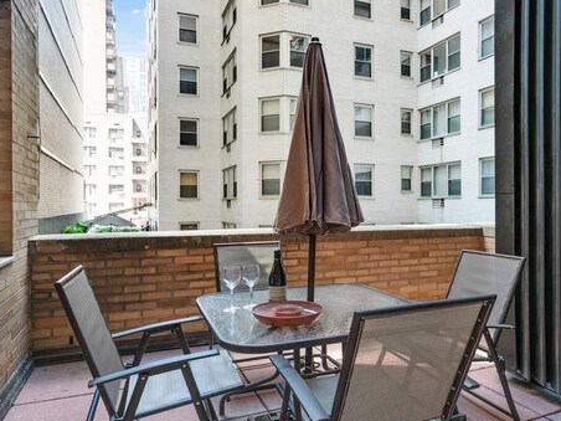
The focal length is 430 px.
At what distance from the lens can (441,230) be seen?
15.3 feet

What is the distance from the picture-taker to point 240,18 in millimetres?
13714

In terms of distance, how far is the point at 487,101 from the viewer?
12.4 metres

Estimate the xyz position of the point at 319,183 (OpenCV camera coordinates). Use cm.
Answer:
(23, -16, 248)

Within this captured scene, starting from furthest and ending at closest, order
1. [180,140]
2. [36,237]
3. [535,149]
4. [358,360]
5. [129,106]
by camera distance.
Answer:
[129,106] → [180,140] → [36,237] → [535,149] → [358,360]

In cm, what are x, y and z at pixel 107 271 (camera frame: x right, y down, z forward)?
(-143, 51, 367)

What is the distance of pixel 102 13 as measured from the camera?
131 feet

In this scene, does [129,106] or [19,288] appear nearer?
[19,288]

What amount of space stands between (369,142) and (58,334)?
40.6 ft

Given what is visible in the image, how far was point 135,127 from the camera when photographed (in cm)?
5358

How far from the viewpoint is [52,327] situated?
3579 mm

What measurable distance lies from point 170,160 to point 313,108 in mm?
13643

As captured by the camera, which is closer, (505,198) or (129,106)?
(505,198)

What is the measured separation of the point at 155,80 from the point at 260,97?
19.6ft

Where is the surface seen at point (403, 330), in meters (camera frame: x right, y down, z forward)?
(0.42, 0.41, 1.43)

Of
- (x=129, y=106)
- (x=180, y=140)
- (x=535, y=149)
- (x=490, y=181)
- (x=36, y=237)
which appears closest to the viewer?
(x=535, y=149)

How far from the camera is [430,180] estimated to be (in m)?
14.7

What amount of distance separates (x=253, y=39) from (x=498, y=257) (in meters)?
12.5

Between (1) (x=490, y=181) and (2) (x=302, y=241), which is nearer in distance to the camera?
(2) (x=302, y=241)

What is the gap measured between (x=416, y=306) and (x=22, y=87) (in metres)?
3.15

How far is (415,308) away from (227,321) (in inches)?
43.2

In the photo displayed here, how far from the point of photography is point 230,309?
242 centimetres

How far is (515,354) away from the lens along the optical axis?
9.91ft
